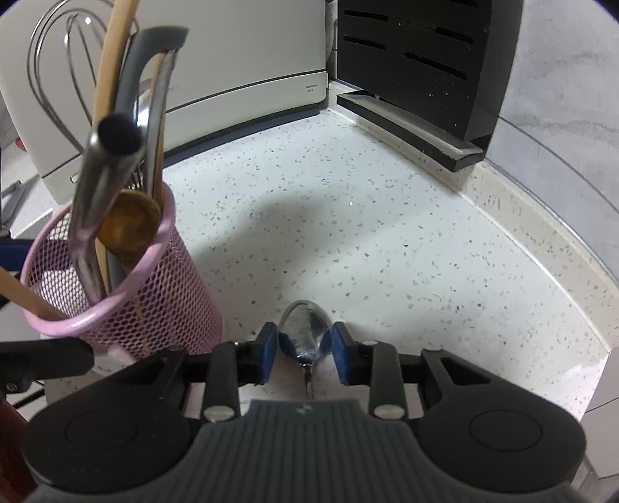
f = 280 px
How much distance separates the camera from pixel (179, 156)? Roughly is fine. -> Approximately 30 centimeters.
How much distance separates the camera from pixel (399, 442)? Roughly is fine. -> Approximately 4 centimeters.
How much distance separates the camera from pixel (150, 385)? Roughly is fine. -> Approximately 6 centimeters.
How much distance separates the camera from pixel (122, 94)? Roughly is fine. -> Approximately 6 centimeters.
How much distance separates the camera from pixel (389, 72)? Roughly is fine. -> Approximately 20 centimeters.
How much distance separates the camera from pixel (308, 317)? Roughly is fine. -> Approximately 15 centimeters.
